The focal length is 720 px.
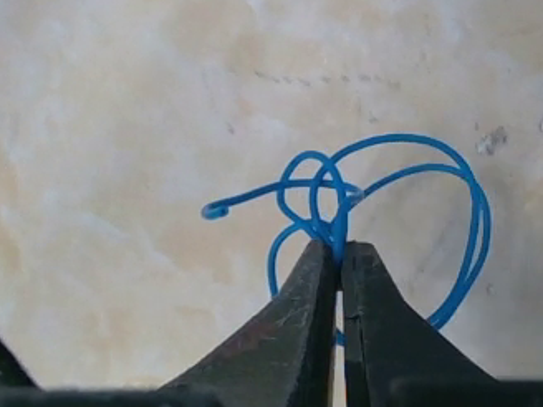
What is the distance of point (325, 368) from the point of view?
8.4cm

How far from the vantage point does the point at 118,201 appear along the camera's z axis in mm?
253

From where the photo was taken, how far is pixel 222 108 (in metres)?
0.23

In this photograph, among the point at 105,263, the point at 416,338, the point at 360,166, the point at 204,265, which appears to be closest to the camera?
the point at 416,338

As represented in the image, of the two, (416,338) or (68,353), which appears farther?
(68,353)

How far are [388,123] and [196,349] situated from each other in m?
0.10

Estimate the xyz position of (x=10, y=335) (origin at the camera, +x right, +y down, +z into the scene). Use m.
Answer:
(-0.093, 0.047, 0.277)

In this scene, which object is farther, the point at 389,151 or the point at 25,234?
the point at 25,234

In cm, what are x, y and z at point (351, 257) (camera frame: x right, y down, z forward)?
(1.5, 1.0, 13.2)

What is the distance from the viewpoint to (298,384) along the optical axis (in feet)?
0.26

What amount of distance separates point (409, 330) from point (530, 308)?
100 millimetres

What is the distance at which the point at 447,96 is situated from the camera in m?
0.19

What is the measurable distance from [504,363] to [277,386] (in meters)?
0.13

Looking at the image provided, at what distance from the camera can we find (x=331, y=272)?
0.13 meters

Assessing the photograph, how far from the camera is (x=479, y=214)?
0.19 m

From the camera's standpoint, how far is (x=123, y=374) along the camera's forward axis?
0.25 meters

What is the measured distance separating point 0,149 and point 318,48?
0.14 metres

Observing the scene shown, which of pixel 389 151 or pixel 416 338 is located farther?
pixel 389 151

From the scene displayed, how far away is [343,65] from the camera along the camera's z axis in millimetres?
210

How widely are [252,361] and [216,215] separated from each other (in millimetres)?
147

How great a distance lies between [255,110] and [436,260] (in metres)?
0.07

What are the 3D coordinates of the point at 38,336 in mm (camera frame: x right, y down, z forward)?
(-81, 47, 270)

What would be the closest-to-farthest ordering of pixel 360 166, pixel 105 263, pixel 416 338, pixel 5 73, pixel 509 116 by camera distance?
pixel 416 338, pixel 509 116, pixel 360 166, pixel 105 263, pixel 5 73
